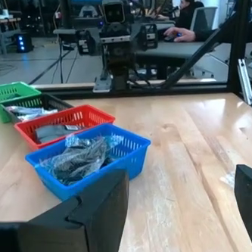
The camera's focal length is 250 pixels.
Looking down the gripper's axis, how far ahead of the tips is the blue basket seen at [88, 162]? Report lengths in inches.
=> 8.1 inches.
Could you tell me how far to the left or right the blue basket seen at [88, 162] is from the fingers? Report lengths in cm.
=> Left by 10.7 centimetres.
